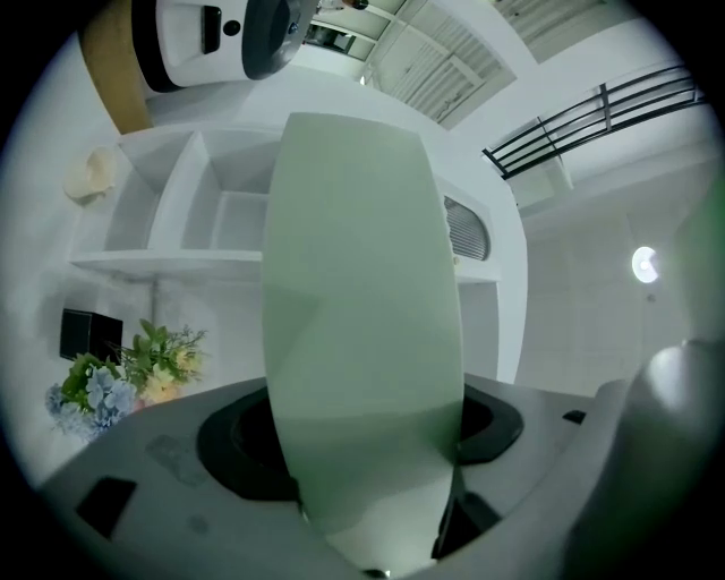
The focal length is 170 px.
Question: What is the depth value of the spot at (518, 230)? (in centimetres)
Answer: Approx. 153.4cm.

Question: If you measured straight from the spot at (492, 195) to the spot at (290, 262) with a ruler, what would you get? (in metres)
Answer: Approx. 1.851m.

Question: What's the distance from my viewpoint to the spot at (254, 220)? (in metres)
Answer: Approx. 0.429m.

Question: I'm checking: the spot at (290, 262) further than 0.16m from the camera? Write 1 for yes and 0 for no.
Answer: 0

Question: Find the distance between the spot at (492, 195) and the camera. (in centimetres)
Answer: Approx. 122.0cm.

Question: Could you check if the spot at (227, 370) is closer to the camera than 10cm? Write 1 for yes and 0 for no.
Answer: 0

